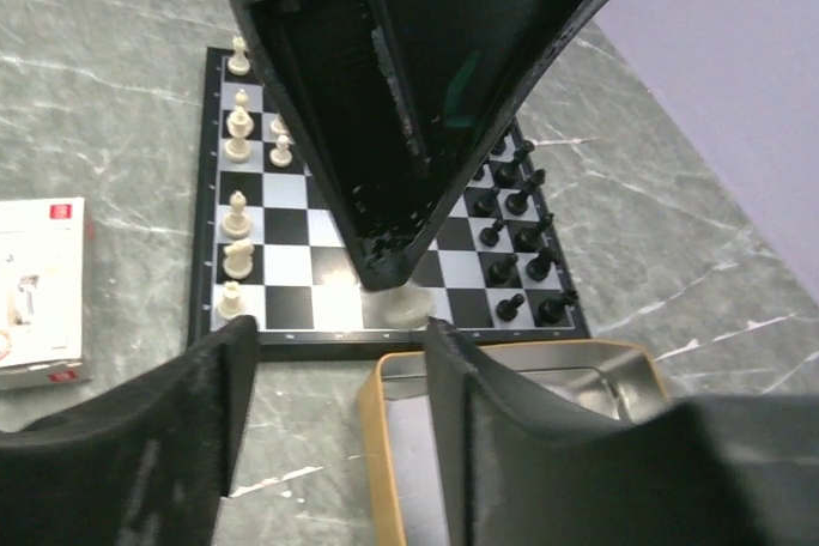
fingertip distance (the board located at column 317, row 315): 19.1 centimetres
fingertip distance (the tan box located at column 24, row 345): 21.2 centimetres
